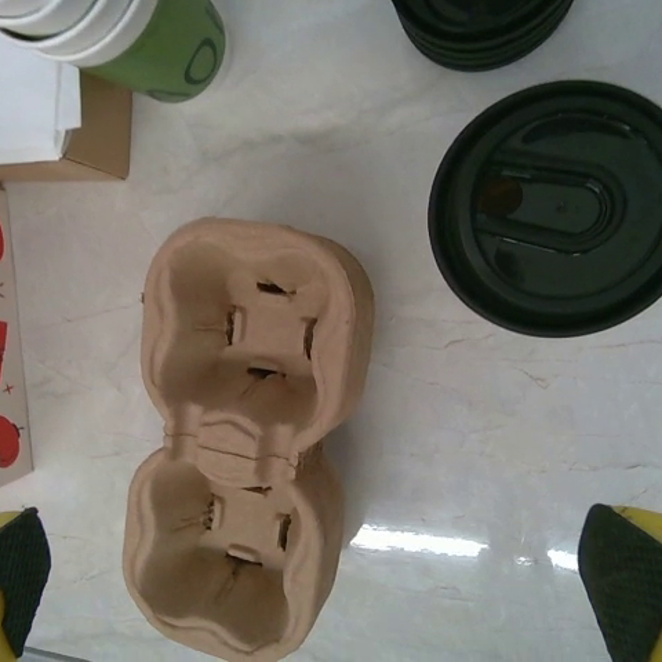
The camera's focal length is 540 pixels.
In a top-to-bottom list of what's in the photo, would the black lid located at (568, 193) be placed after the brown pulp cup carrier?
No
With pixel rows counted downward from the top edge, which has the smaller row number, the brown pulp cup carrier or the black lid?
The black lid
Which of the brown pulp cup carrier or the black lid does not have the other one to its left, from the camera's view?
The brown pulp cup carrier
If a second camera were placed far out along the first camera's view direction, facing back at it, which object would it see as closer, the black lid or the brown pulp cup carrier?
The brown pulp cup carrier
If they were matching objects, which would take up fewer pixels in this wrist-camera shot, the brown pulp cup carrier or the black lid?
The brown pulp cup carrier
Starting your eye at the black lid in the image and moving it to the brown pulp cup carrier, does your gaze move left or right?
Left
